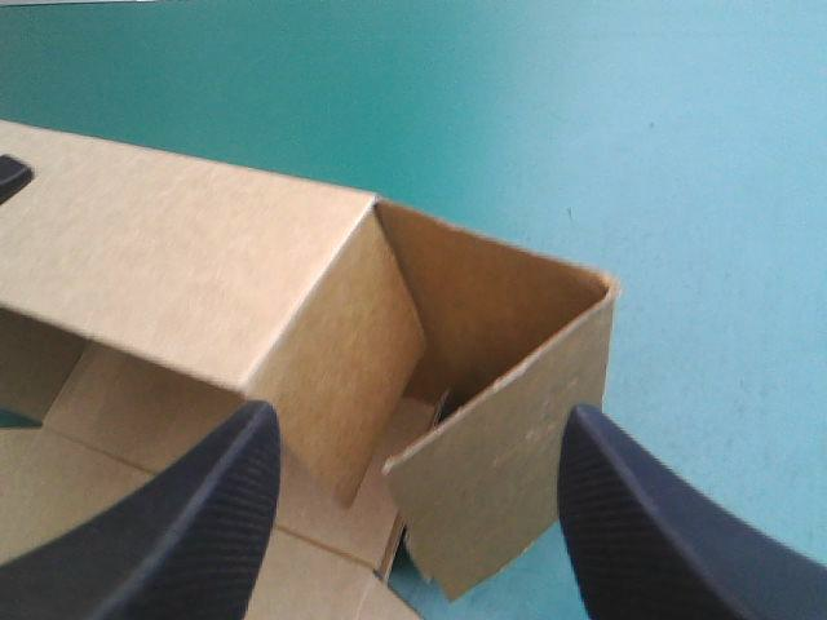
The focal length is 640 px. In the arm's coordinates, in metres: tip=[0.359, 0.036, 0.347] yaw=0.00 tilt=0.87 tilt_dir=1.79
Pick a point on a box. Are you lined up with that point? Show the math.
Box: at (176, 287)
Where the gripper would land, going straight down: (528, 560)
Gap right in the image ~ -0.118 m
Gap up in the image ~ 0.085 m
Image right, in the arm's axes = (cos(yaw), sin(yaw)) = (cos(0.00), sin(0.00)) = (1.000, 0.000)
Image up, in the arm's axes = (-sin(yaw), cos(yaw)) = (0.000, 1.000)
Move = gap right * image right + gap up * image up = -0.118 * (1.000, 0.000) + 0.085 * (0.000, 1.000) = (-0.118, 0.085) m
New position = tip + move = (0.359, 0.036) + (-0.118, 0.085) = (0.241, 0.121) m
Length of the move = sqrt((-0.118)**2 + 0.085**2) = 0.145 m
Lined up (within 0.02 m)? 0.145 >= 0.02, so no
